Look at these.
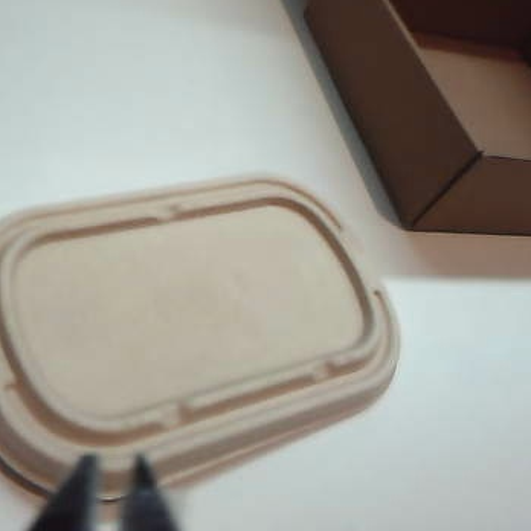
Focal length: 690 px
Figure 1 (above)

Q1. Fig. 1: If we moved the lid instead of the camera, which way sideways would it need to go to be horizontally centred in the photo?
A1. right

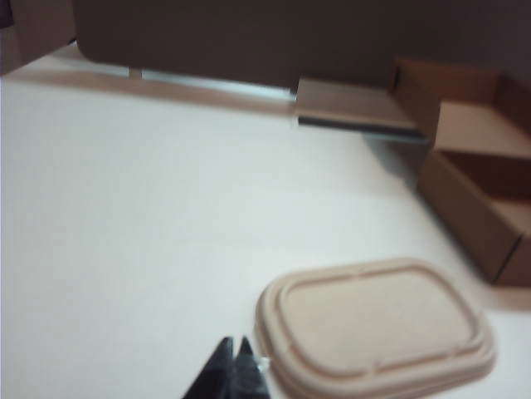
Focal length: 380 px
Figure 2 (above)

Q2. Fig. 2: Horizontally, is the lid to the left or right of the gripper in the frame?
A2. right

